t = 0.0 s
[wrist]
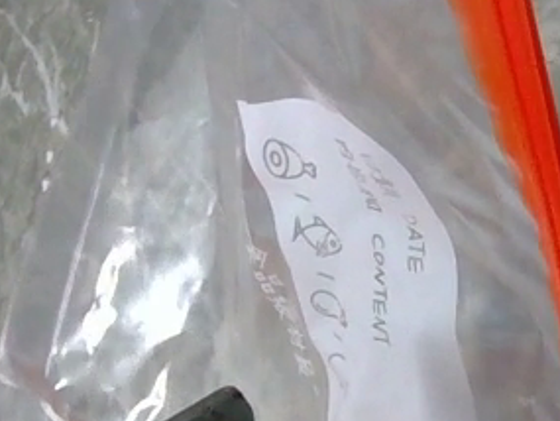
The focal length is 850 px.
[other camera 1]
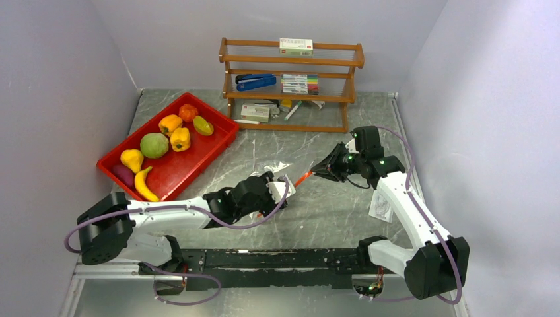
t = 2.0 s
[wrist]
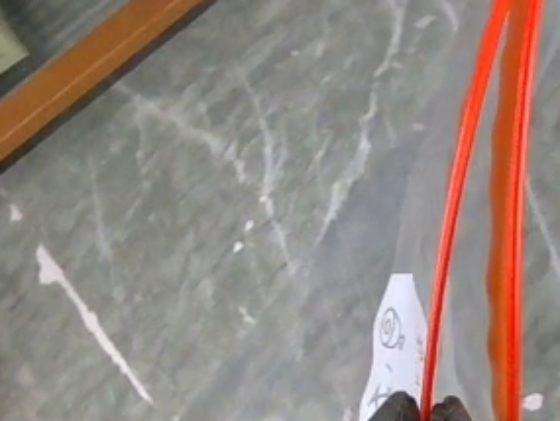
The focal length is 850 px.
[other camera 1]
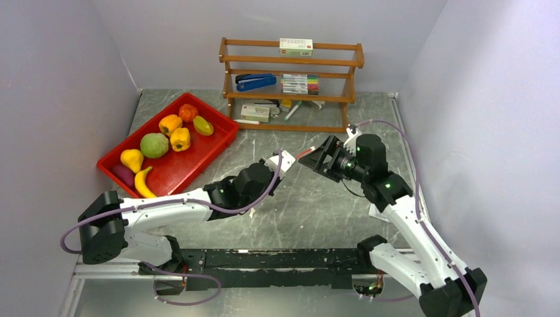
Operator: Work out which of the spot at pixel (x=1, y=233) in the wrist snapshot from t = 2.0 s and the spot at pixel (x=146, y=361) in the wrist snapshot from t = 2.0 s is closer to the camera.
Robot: The spot at pixel (x=146, y=361) in the wrist snapshot from t = 2.0 s
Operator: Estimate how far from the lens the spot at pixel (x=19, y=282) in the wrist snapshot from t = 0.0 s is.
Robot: 33.5 cm
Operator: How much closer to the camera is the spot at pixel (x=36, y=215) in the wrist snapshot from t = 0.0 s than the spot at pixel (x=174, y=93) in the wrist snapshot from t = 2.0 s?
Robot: 8.9 cm
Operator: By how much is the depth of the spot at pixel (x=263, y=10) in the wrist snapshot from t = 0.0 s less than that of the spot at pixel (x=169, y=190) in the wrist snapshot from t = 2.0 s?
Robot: 9.1 cm
